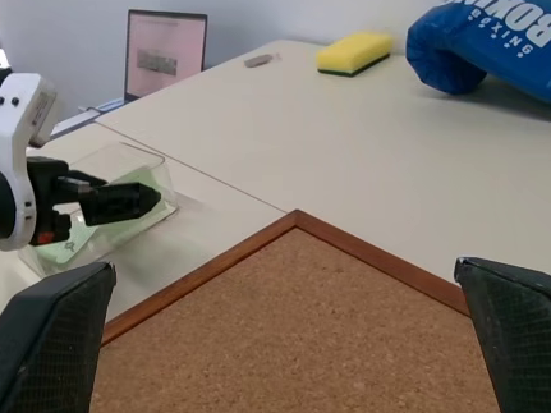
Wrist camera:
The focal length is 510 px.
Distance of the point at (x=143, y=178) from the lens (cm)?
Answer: Roughly 46cm from the viewpoint.
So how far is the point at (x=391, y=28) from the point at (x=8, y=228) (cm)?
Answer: My estimate is 62cm.
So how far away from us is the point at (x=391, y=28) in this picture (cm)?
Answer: 77cm, roughly.
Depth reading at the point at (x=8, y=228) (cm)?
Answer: Close to 34cm.
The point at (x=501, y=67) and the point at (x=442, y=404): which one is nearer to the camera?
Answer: The point at (x=442, y=404), by the look of it.
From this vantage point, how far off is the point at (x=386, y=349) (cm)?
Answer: Looks like 29cm.
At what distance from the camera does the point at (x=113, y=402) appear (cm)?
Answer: It's roughly 29cm from the lens.
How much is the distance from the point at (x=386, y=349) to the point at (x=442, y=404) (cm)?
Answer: approx 4cm
